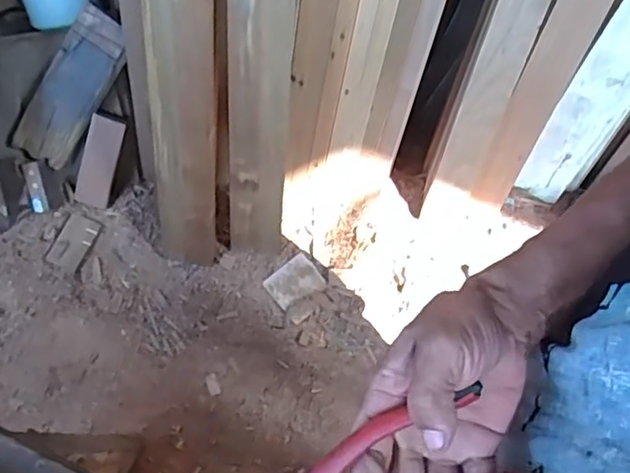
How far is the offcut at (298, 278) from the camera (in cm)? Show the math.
Edges: (274, 300), (316, 266)
Actual span ≈ 13.3 cm
Apparent span = sqrt((316 - 274)^2 + (300 - 266)^2) = 54 px
Focal length ≈ 630 px
Depth = focal length * actual span / apparent span = 630 * 13.3 / 54 = 155.2 cm
